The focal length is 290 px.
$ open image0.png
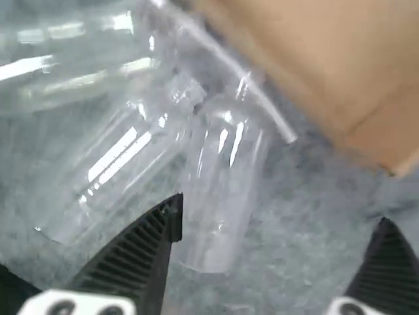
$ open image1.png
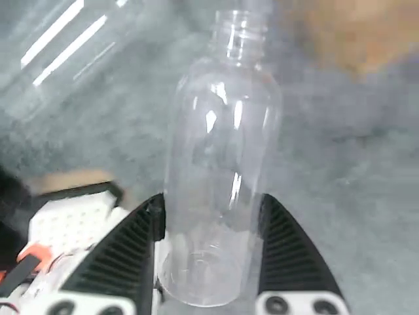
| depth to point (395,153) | 20.9 cm |
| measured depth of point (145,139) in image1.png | 20.6 cm |
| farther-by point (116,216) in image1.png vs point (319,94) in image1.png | 3.0 cm |
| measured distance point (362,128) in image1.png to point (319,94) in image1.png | 4.0 cm |
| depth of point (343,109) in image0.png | 18.2 cm |
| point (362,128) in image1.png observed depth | 20.2 cm |
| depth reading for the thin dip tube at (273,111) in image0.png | 18.0 cm |
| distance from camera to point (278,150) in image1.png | 20.9 cm |
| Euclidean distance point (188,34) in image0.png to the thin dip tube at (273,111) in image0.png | 6.7 cm |
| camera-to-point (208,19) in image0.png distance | 16.6 cm |
